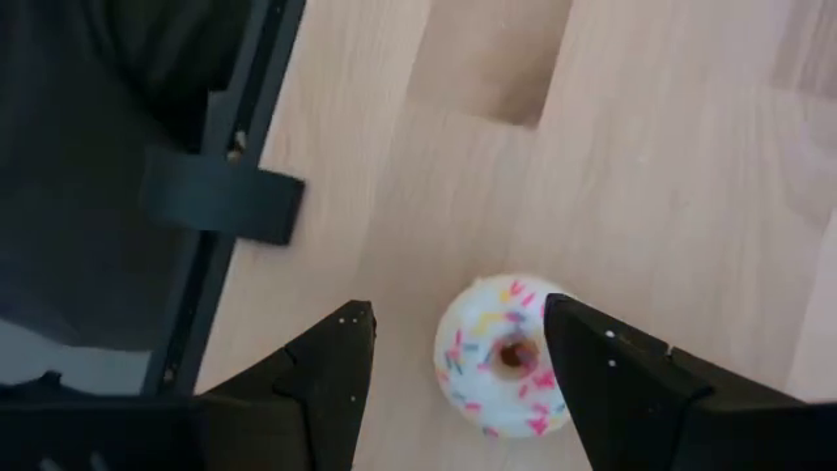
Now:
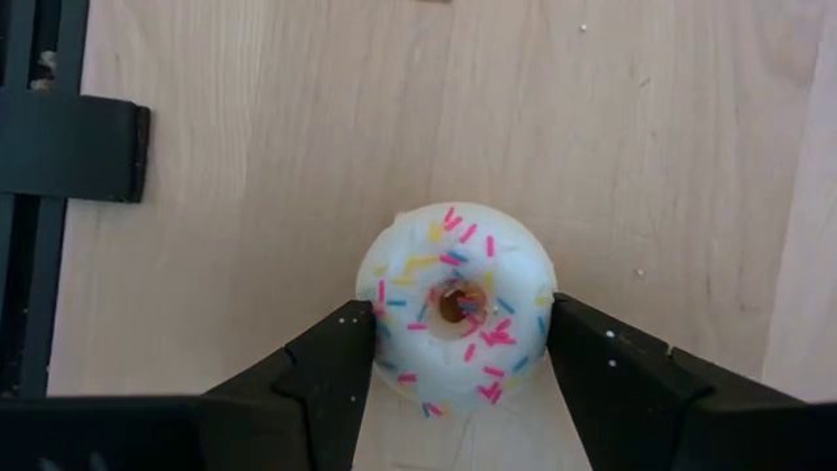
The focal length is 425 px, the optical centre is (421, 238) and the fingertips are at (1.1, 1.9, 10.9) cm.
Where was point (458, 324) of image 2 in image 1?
[515, 369]
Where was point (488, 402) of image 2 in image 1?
[535, 432]
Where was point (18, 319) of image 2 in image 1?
[187, 318]
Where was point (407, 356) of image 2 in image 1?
[474, 389]
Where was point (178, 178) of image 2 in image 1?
[317, 230]
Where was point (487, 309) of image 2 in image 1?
[538, 359]
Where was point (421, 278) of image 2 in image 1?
[490, 329]
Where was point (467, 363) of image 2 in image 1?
[520, 399]
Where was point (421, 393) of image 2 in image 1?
[483, 419]
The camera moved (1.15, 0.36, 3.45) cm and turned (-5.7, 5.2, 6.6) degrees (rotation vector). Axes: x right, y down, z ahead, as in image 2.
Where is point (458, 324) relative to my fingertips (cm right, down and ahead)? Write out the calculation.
Match in image 1: (515, 369)
Lens distortion: small
With the camera's turn undone = (515, 369) rotated by (5.7, -5.2, -6.6) degrees = (485, 313)
Shift in x = 485 - 458 = 27 px
Pixels from centre = 485 - 421 = 64 px
Depth = (focal length * move right - pixels from centre * move ahead) / shift = (425 * 1.15 - 64 * 3.45) / 27 = (488.75 - 220.8) / 27 = 267.95 / 27 = 9.9 cm
Right of the camera = (x - centre x) * depth / focal length = (458 - 421) * 9.9 / 425 = 0.9 cm
Down from the camera = (y - centre y) * depth / focal length = (324 - 238) * 9.9 / 425 = 2.0 cm
Offset = (right, down, depth) - fingertips = (0.9, 2.0, 9.9) - (1.1, 1.9, 10.9) = (-0.2, 0.1, -1.0) cm
Between the fingers? yes
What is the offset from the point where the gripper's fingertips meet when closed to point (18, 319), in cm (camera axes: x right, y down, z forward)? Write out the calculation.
Match in image 1: (187, 318)
Lens distortion: small
With the camera's turn undone = (187, 318) rotated by (5.7, -5.2, -6.6) degrees = (148, 308)
Shift in x = 148 - 18 = 130 px
Pixels from centre = 148 - 421 = -273 px
Depth = (focal length * move right - pixels from centre * move ahead) / shift = (425 * 1.15 - (-273) * 3.45) / 130 = (488.75 - (-941.85)) / 130 = 1430.6 / 130 = 11.0 cm
Right of the camera = (x - centre x) * depth / focal length = (18 - 421) * 11.0 / 425 = -10.4 cm
Down from the camera = (y - centre y) * depth / focal length = (319 - 238) * 11.0 / 425 = 2.1 cm
Offset = (right, down, depth) - fingertips = (-10.4, 2.1, 11.0) - (1.1, 1.9, 10.9) = (-11.5, 0.2, 0.1) cm
Between the fingers? no
